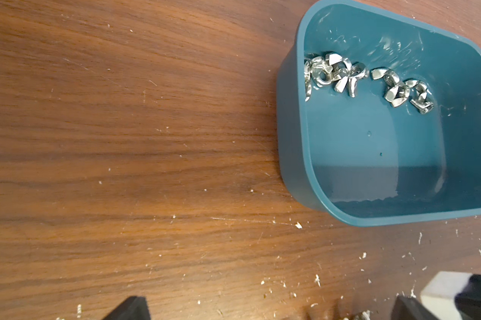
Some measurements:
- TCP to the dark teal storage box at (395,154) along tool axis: 0.199 meters.
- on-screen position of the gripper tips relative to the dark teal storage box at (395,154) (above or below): Below.
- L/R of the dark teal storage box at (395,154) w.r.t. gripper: Right.
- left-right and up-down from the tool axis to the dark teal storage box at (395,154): Right: 0.146 meters, down: 0.040 meters.
